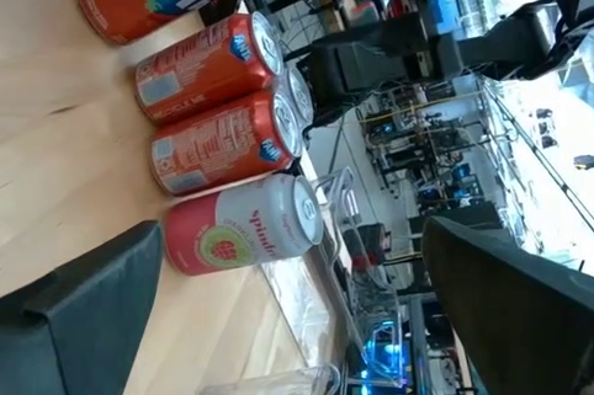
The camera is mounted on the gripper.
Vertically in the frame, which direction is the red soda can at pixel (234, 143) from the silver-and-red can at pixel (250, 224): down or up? Up
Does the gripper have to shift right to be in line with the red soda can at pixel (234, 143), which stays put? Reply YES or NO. NO
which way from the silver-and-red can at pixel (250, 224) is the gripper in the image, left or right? Right
